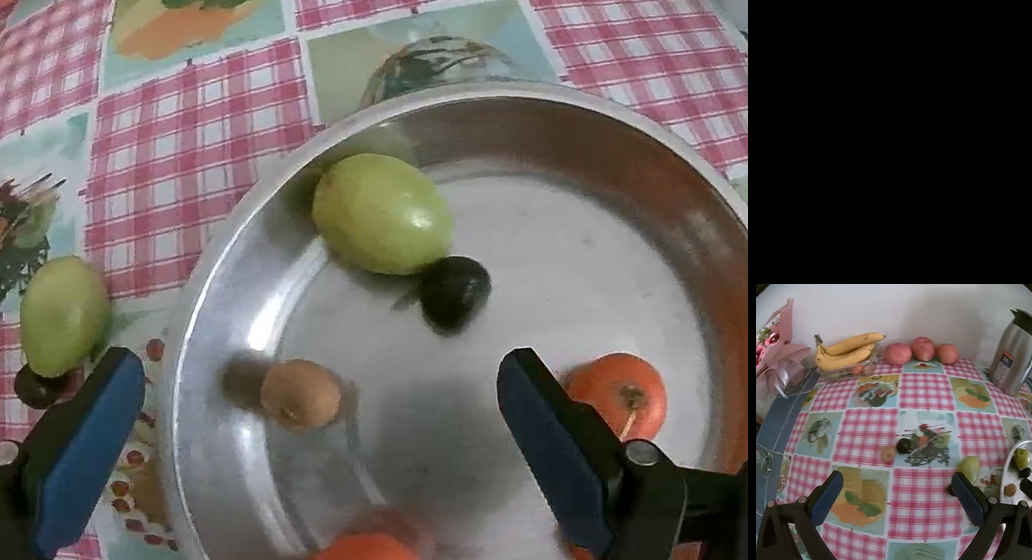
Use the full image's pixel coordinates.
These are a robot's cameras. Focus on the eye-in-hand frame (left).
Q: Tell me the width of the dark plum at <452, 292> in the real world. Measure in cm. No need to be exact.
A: 3 centimetres wide.
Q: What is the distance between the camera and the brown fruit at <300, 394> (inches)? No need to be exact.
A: 6 inches from the camera.
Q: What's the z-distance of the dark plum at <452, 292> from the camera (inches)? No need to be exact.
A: 6 inches, roughly.
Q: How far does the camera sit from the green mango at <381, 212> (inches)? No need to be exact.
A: The camera is 6 inches from the green mango at <381, 212>.
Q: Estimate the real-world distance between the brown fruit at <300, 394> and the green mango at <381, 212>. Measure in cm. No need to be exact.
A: Estimated: 7 centimetres.
